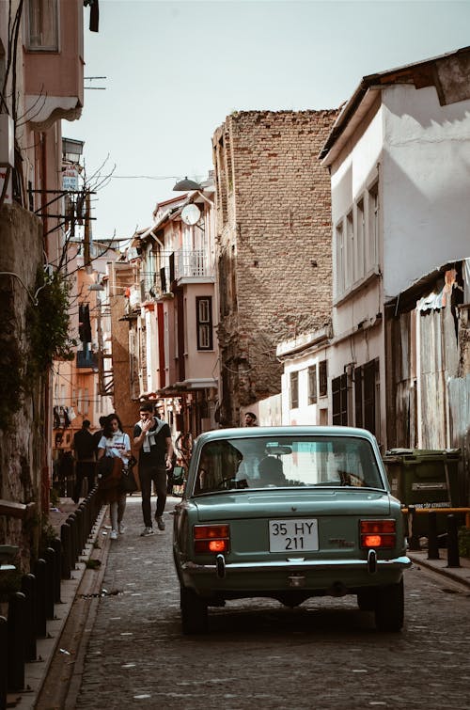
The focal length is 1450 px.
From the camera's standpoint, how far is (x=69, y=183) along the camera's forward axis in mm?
40531

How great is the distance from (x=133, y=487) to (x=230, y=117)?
14.7 meters

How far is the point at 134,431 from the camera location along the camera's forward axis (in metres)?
24.2

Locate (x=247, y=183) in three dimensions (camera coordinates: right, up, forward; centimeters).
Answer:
(43, 579, 4922)

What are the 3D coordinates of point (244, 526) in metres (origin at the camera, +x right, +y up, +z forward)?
(0.07, -1.23, 10.43)

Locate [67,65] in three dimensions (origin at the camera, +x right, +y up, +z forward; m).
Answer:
(-2.46, 4.25, 21.34)

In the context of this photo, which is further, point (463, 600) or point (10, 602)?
point (463, 600)

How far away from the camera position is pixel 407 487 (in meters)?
19.6

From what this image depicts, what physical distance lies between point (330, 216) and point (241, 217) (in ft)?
9.95

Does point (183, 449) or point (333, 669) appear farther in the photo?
point (183, 449)

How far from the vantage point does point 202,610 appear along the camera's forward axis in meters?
11.0

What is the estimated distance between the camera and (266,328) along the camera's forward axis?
49.4m

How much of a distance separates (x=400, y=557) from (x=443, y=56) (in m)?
17.4

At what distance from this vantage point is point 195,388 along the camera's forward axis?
2301 inches

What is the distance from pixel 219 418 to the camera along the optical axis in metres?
54.7

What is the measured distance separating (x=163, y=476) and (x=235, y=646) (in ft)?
39.5

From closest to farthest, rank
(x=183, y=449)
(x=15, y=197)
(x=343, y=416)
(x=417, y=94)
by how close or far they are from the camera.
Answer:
(x=15, y=197) < (x=417, y=94) < (x=343, y=416) < (x=183, y=449)

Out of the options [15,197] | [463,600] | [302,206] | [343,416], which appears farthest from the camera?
[302,206]

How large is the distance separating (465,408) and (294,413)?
879 inches

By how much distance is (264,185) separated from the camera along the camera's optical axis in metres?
49.2

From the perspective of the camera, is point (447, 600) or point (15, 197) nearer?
point (447, 600)

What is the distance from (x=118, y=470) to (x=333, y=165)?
1571 cm

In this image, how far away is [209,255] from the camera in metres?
59.7
